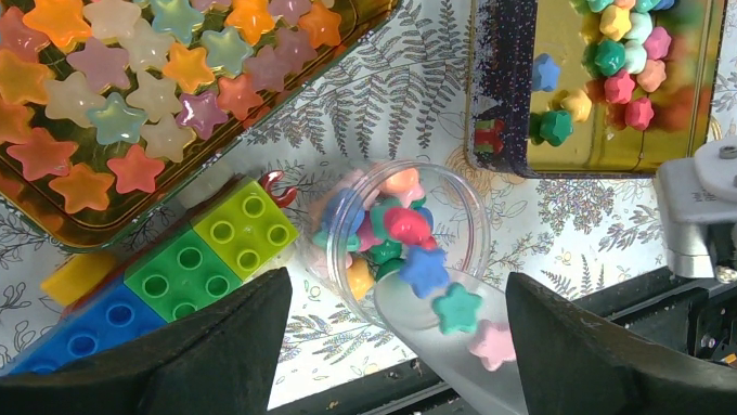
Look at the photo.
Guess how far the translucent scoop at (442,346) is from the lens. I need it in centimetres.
The depth is 19.5 centimetres.
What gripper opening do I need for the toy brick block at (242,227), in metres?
Maybe 0.031 metres.
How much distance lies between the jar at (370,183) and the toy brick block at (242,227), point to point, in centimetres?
Straight line: 5.7 centimetres.
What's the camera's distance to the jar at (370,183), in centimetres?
The depth is 20.4 centimetres.
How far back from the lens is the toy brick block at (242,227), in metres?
I'd estimate 0.192 metres.
